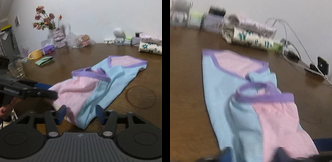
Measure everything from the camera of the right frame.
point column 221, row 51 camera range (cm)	46.4
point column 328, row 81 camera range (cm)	63.6
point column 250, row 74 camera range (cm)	34.1
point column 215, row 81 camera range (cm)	28.3
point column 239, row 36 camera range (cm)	55.4
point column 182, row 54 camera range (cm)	35.5
